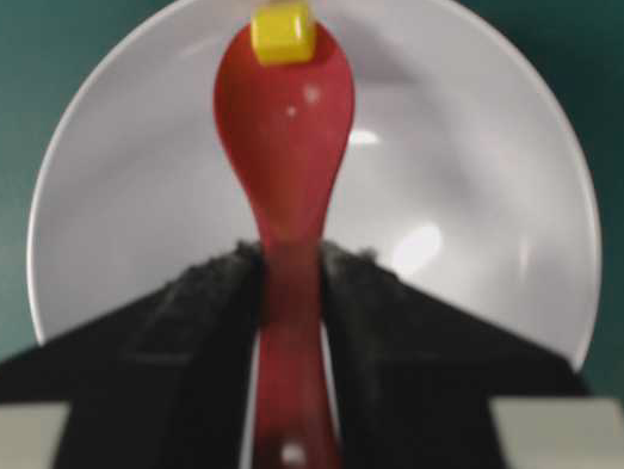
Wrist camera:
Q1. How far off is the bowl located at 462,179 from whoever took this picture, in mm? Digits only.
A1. 257

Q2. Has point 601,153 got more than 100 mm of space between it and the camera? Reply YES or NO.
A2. YES

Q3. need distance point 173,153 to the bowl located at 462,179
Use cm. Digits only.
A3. 9.7

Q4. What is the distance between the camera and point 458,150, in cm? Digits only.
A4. 25.5

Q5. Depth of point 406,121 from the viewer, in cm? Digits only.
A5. 26.2

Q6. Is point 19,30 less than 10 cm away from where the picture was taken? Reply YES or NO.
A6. NO

